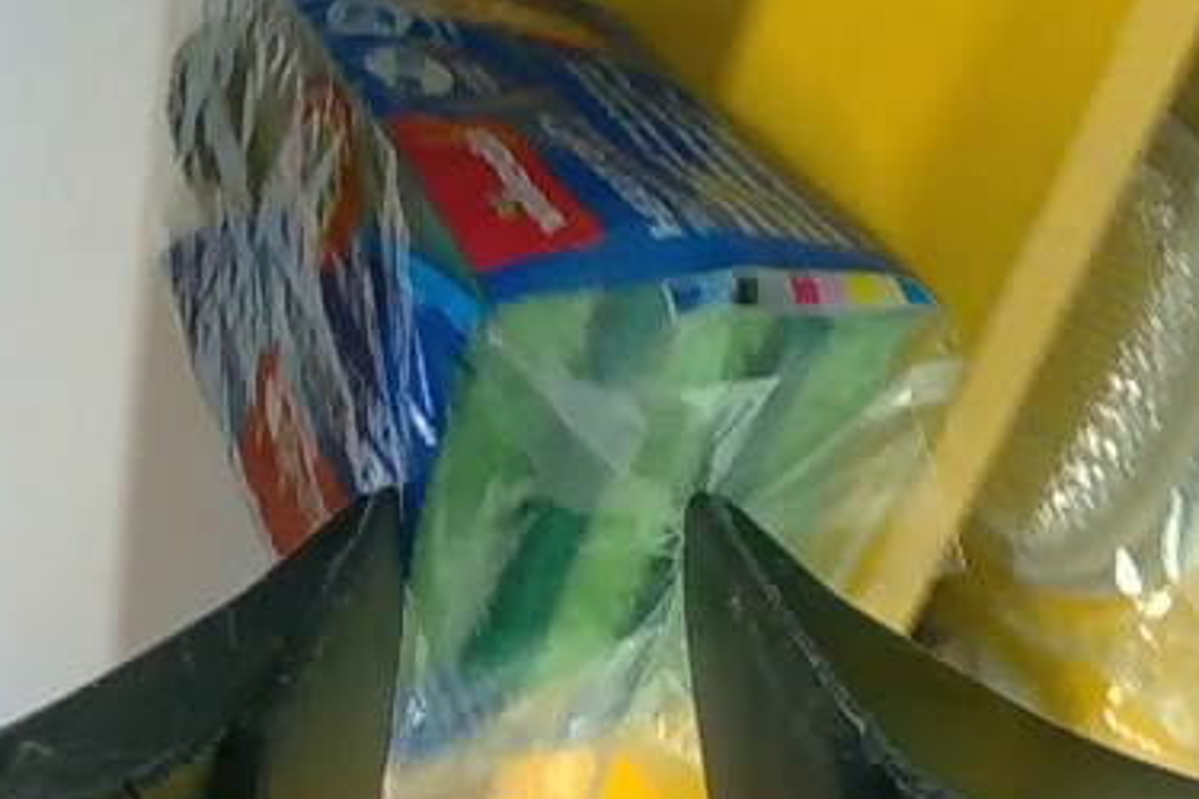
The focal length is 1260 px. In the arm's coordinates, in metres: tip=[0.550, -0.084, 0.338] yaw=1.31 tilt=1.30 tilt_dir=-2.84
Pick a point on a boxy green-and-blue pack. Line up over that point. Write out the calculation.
Boxy green-and-blue pack: at (561, 228)
Spot straight below the gripper: (541, 525)
Gap right in the image ≈ 0.011 m
Gap up in the image ≈ 0.033 m
Image right, in the arm's axes = (cos(yaw), sin(yaw)) = (cos(1.31), sin(1.31)) = (0.258, 0.966)
Image up, in the arm's axes = (-sin(yaw), cos(yaw)) = (-0.966, 0.258)
Move = gap right · image right + gap up · image up = 0.011 · (0.258, 0.966) + 0.033 · (-0.966, 0.258) = (-0.029, 0.019) m
Goal = tip + move = (0.550, -0.084) + (-0.029, 0.019) = (0.521, -0.065) m
Distance to move = √((-0.029)² + 0.019²) = 0.035 m
Lined up before the move (within 0.02 m)? 0.035 ≥ 0.02, so no
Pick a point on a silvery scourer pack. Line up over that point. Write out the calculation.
Silvery scourer pack: at (1171, 356)
Spot straight below the gripper: (541, 525)
Gap right in the image ≈ -0.006 m, after correcting for the viewing angle (in raw pixels, the point is right of the landing spot)
Gap up in the image ≈ 0.025 m
Image right, in the arm's axes = (cos(yaw), sin(yaw)) = (cos(1.31), sin(1.31)) = (0.258, 0.966)
Image up, in the arm's axes = (-sin(yaw), cos(yaw)) = (-0.966, 0.258)
Move = gap right · image right + gap up · image up = -0.006 · (0.258, 0.966) + 0.025 · (-0.966, 0.258) = (-0.026, 0.001) m
Goal = tip + move = (0.550, -0.084) + (-0.026, 0.001) = (0.524, -0.083) m
Distance to move = √((-0.026)² + 0.001²) = 0.026 m
Lined up before the move (within 0.02 m)? 0.026 ≥ 0.02, so no
